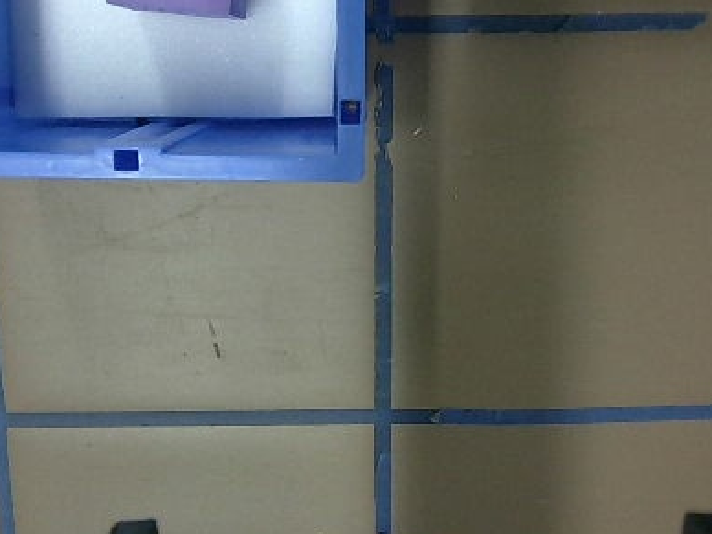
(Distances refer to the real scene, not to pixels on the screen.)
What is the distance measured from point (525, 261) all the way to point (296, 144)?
7.09 inches

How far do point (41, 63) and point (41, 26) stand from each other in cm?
1.9

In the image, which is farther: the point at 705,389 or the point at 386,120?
the point at 705,389

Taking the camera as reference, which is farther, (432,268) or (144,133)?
(432,268)

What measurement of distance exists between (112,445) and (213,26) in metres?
0.272

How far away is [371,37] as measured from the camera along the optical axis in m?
0.485

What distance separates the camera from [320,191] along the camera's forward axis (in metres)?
0.506

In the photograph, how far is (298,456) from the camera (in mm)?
548

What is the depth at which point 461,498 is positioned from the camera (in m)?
0.554

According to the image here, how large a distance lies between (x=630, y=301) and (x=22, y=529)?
16.36 inches

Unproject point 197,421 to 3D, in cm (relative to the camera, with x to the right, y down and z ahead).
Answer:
(-10.1, 9.8, 54.3)

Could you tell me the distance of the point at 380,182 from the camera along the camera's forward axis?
0.505 meters

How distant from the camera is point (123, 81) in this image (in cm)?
45.8

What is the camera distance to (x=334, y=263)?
20.35 inches

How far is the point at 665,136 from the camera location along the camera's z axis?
0.498m

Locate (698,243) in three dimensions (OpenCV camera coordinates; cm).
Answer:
(20.6, -1.5, 51.4)

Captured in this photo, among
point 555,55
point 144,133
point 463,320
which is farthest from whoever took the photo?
point 463,320

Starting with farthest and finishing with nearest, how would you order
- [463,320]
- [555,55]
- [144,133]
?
[463,320], [555,55], [144,133]

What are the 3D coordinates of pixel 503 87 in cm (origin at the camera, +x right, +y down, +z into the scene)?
(8.6, -10.5, 49.1)

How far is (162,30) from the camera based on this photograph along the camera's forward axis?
17.79 inches

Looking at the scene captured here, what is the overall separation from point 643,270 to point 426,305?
0.133m

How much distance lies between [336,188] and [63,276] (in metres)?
0.176
